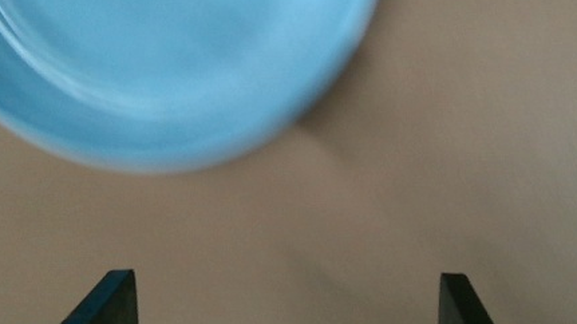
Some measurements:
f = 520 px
Query: Align with the blue plate at pixel (222, 47): left or right?
Result: left
Query: If the hand keeps moving straight where it points, how far until the fingertips are level with the blue plate at pixel (222, 47)? (Unit: metres)
Result: 0.055
Query: Find how much the blue plate at pixel (222, 47) is above or below the end effector axis, per the wrist camera. (Unit: metres) Use signs: + is down.
Result: -0.082
